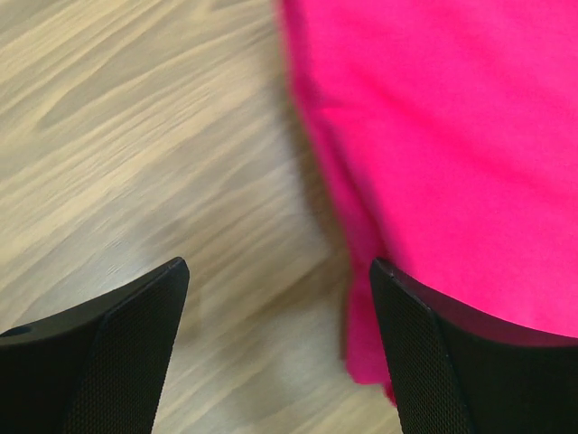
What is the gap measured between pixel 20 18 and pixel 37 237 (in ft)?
0.32

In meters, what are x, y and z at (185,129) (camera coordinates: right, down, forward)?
(-0.050, -0.043, 0.167)

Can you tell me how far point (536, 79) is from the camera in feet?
0.59

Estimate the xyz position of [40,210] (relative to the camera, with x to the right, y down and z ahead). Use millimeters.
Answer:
(-114, -5, 158)

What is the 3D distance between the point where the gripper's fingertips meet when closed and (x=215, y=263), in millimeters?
38

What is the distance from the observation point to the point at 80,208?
0.16 m

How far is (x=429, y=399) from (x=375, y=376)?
90 millimetres

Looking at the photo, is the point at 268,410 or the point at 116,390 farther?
the point at 268,410

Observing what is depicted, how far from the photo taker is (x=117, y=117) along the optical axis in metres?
0.16

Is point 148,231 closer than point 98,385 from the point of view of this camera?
No

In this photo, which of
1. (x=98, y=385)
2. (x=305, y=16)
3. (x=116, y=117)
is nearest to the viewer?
(x=98, y=385)

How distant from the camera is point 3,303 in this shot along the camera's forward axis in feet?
0.52

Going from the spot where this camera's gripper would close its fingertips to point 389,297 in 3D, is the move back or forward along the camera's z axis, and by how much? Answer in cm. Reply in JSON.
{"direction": "back", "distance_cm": 2.7}

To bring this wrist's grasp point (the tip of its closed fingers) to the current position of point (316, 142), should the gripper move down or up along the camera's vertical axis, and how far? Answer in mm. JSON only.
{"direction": "up", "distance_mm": 53}

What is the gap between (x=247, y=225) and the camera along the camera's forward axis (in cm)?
17.3

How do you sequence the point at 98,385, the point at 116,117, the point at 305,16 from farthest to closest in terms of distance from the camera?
the point at 116,117, the point at 305,16, the point at 98,385

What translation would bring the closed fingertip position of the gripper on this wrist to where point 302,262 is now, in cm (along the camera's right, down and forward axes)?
(1.2, 0.2, 2.9)

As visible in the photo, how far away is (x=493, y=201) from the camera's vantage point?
0.549 ft

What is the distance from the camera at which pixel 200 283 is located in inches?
6.71

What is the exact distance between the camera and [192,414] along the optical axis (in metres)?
0.17

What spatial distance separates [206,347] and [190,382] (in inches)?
0.73

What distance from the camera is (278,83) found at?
0.568ft

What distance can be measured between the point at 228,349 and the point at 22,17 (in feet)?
0.58

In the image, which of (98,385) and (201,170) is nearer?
(98,385)

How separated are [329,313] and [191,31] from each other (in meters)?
0.15

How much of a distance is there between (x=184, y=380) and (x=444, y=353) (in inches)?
5.34

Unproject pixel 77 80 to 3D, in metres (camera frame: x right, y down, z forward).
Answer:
(-0.097, -0.064, 0.159)
